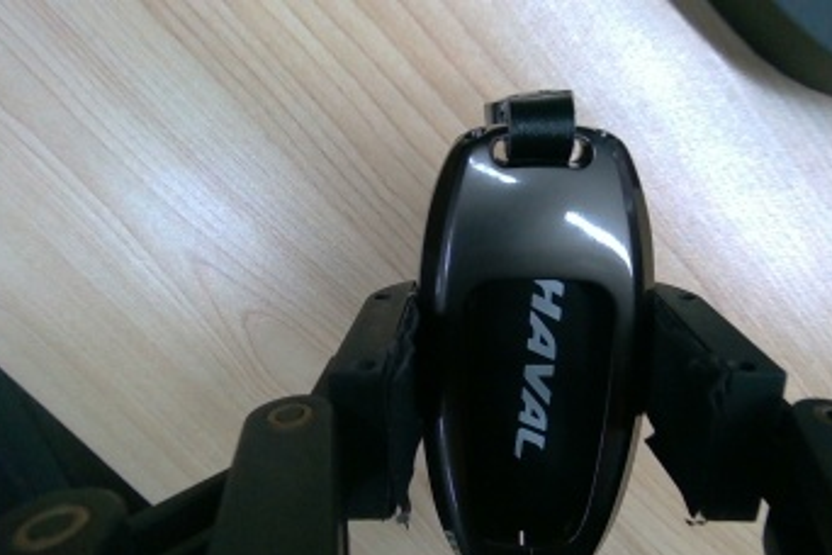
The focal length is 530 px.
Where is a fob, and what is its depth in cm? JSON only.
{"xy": [536, 273], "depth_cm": 8.7}
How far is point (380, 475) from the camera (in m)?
0.08
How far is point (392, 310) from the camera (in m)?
0.09
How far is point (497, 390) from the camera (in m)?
0.09
